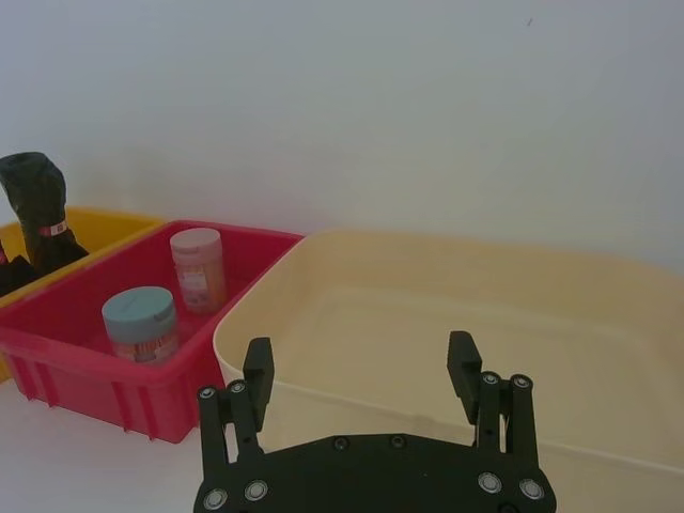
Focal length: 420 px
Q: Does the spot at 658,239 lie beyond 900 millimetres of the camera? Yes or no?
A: No.
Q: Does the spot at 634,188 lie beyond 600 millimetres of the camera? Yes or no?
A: No.
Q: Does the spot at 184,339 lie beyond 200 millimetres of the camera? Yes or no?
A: Yes.
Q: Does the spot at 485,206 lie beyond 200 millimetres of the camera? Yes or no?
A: Yes.
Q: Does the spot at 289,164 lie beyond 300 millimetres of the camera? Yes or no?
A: Yes.
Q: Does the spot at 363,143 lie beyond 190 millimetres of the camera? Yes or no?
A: Yes.
